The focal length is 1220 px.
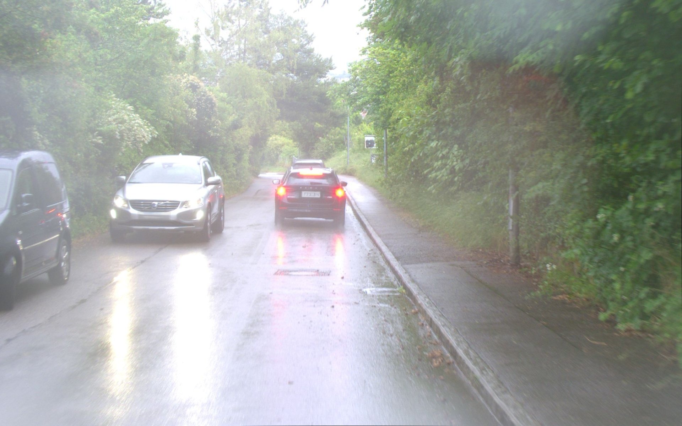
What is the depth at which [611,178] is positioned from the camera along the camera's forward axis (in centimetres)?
1136

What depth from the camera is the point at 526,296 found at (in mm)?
13983

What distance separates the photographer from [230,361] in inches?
386

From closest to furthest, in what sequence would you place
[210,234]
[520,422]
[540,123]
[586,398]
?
[520,422]
[586,398]
[540,123]
[210,234]

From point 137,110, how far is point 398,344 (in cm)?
1583

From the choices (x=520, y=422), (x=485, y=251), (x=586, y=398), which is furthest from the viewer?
(x=485, y=251)

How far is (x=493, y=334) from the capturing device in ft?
34.9

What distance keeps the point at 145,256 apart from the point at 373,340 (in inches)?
383

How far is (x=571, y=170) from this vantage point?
38.7 feet

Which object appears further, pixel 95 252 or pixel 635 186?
pixel 95 252

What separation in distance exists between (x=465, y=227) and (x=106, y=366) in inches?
550

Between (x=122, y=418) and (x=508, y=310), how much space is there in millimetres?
5821

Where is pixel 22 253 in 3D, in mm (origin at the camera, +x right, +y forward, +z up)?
(-3609, 13913, -507)

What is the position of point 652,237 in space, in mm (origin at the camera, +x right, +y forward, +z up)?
(2653, 10278, -242)

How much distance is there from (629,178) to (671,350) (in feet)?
8.05

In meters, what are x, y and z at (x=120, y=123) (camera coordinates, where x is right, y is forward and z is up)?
(-4.79, 26.68, 1.86)

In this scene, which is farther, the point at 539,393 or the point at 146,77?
the point at 146,77

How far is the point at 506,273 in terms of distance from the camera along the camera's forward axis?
16642 millimetres

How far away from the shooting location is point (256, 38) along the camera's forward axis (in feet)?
195

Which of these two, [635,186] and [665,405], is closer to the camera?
[665,405]

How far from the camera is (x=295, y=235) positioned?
29.1m

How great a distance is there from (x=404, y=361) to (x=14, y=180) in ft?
23.4

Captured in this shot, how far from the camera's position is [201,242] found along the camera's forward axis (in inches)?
933
